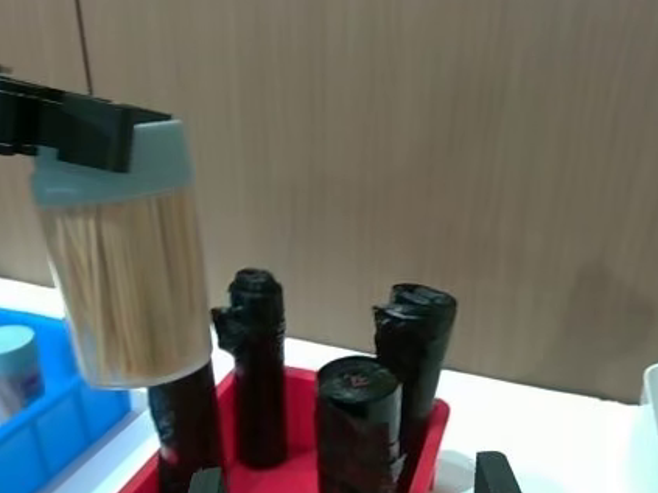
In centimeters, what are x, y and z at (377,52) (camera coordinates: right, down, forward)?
(4.3, -17.2, 55.6)

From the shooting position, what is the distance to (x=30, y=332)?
517 mm

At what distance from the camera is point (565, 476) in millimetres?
486

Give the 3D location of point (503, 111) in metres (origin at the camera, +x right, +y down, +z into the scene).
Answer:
(0.150, -0.116, 0.533)

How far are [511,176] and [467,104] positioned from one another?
2.92 inches

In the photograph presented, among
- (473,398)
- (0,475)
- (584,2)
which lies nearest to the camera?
(0,475)

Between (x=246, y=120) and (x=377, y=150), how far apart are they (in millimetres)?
138

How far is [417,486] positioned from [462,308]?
265 mm

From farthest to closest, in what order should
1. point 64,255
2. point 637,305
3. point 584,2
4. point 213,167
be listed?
point 213,167, point 637,305, point 584,2, point 64,255

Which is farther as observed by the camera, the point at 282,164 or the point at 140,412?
the point at 282,164

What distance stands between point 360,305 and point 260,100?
0.760 ft

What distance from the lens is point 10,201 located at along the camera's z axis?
777 millimetres

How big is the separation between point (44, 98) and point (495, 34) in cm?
43.1

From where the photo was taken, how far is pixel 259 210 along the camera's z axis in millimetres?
652

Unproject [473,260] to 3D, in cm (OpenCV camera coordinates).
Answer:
(13.9, 1.4, 58.7)

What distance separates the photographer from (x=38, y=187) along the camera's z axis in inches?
7.13

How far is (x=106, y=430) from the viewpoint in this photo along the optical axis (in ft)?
1.730

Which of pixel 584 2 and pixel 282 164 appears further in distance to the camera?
pixel 282 164

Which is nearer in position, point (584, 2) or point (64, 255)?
point (64, 255)

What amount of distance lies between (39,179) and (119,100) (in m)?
0.528

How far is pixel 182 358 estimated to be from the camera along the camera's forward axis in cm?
20.2

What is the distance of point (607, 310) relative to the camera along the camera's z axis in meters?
0.556

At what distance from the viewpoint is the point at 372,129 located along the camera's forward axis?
580 millimetres
